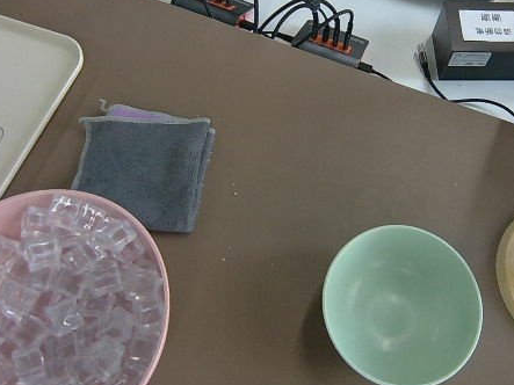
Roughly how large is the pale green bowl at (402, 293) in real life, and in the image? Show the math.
Physical span ≈ 13.3 cm
Edge pixels: (343, 248), (461, 366)
Apparent span = √((461 − 343)² + (366 − 248)²) = 167 px
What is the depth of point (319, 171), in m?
0.56
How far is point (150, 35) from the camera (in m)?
0.62
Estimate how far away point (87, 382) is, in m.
0.41
